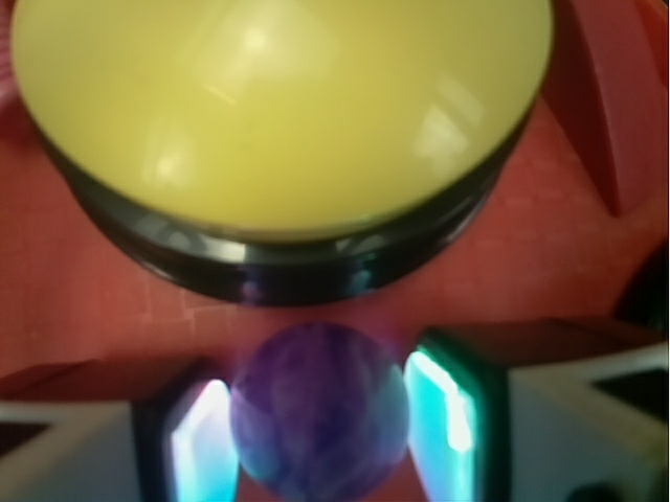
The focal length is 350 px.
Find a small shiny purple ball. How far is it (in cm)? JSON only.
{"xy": [319, 415], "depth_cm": 4.2}
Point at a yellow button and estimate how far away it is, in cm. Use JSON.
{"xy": [275, 119], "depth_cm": 3.4}
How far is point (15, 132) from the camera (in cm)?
6.1
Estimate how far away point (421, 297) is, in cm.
6.9
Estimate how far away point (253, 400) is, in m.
0.04
